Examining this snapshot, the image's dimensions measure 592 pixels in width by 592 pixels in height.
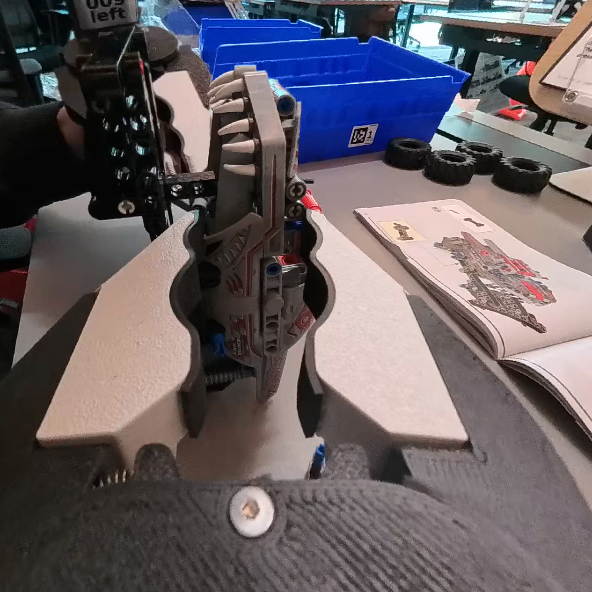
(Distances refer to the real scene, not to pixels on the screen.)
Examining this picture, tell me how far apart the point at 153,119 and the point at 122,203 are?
3.2 centimetres

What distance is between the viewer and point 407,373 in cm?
7.8

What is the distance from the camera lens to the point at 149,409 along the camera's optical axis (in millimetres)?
66

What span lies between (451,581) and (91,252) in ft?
1.08

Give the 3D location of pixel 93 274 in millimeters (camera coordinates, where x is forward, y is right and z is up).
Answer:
(288, -164, 19)

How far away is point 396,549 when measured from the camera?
0.05m

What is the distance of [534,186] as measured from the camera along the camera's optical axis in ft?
1.50

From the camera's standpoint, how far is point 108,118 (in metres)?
0.11

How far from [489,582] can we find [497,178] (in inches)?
20.07

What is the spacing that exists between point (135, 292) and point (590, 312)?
32.1 centimetres

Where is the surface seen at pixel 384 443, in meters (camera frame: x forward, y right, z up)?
(0.069, 0.014, -0.024)

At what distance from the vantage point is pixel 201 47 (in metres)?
0.80

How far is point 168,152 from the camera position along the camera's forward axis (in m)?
0.19

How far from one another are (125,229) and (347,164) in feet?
0.98

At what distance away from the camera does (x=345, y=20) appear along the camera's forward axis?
10.678ft

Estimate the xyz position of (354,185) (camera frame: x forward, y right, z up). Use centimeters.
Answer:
(44.7, 6.8, 13.5)

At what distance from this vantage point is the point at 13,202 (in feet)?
0.93
